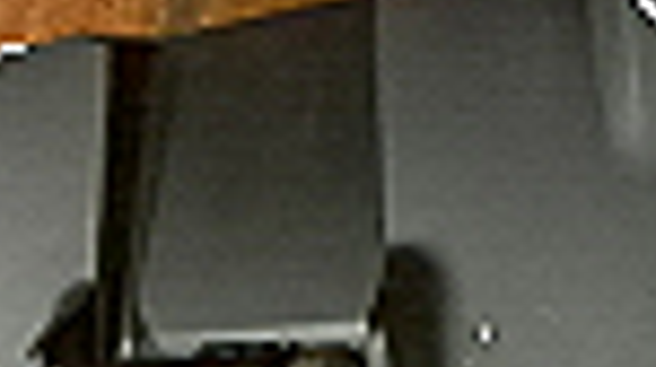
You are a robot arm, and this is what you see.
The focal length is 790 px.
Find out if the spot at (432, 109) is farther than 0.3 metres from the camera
yes

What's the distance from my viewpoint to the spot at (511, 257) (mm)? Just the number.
403

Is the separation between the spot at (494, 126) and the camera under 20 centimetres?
no

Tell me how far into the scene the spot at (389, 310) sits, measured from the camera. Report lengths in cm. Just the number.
41.2

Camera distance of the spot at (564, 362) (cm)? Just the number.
38.1

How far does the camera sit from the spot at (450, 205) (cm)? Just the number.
42.4

